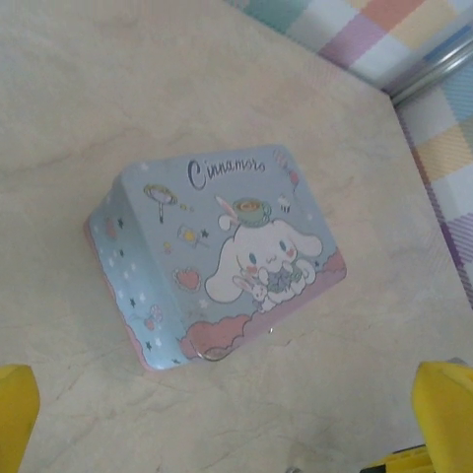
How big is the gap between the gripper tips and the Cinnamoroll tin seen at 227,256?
16.2 cm
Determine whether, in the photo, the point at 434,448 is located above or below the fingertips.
below
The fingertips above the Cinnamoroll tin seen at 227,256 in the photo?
no
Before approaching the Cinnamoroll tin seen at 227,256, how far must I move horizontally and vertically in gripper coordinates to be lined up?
right 0.4 cm; down 5.0 cm
